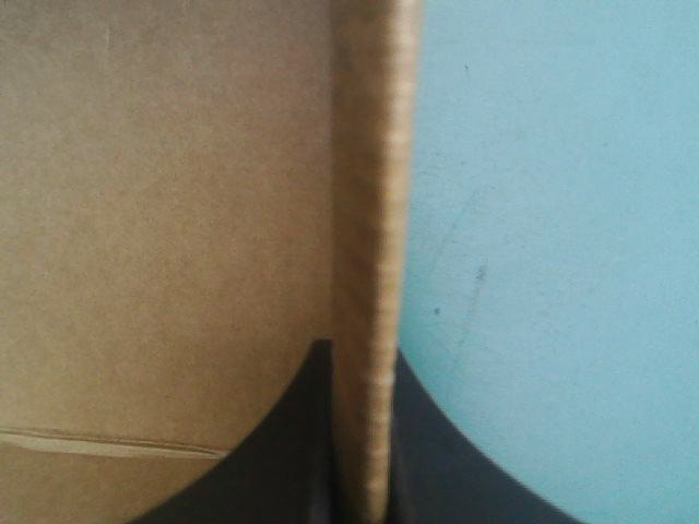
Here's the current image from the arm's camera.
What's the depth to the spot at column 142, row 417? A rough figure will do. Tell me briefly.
192 millimeters.

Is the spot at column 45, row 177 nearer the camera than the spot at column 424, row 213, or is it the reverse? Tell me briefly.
The spot at column 45, row 177 is nearer.

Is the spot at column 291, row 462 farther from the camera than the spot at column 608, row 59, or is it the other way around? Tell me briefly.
Farther: the spot at column 608, row 59

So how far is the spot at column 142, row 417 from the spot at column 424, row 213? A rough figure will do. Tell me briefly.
Best guess: 227 millimeters.

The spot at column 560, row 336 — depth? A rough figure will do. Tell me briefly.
About 345 millimeters from the camera.

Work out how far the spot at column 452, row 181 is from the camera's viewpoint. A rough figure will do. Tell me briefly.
367 millimeters from the camera.

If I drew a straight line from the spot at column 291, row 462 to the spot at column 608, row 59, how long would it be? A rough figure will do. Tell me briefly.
Around 387 millimeters, point to point.

